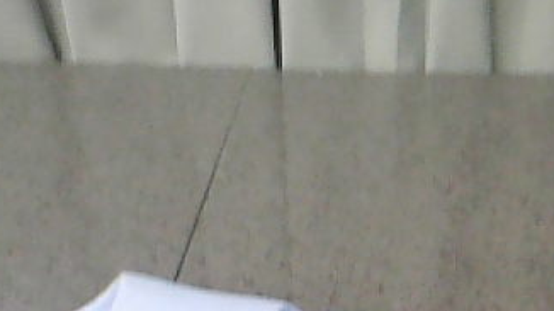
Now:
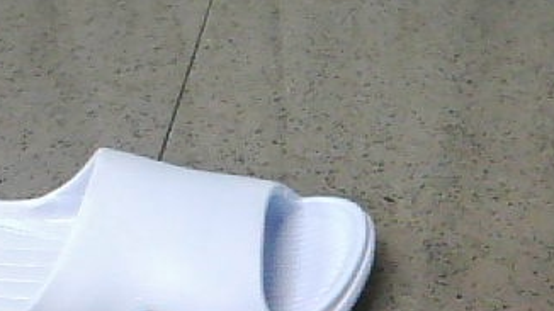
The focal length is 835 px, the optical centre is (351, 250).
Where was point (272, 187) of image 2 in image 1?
[281, 307]
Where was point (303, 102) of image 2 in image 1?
[308, 230]
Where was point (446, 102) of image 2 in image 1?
[440, 230]
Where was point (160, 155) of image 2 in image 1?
[176, 278]
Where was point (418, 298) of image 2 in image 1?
out of view
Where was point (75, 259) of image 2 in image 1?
out of view
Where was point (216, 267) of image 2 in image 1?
out of view
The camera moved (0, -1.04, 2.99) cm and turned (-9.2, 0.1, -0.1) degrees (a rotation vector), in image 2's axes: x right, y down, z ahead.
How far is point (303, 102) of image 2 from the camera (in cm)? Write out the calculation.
In image 1: (308, 230)
Lens distortion: small
Without the rotation = (308, 230) rotated by (9.2, -0.1, 0.1) degrees = (306, 94)
Disparity in y = 94 - 102 = -8 px, too small to triangulate
Estimated depth: about 48.9 cm
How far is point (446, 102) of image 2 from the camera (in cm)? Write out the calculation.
In image 1: (440, 230)
Lens distortion: small
Without the rotation = (440, 230) rotated by (9.2, -0.1, 0.1) degrees = (440, 94)
Disparity in y = 94 - 102 = -8 px, too small to triangulate
Estimated depth: about 48.8 cm
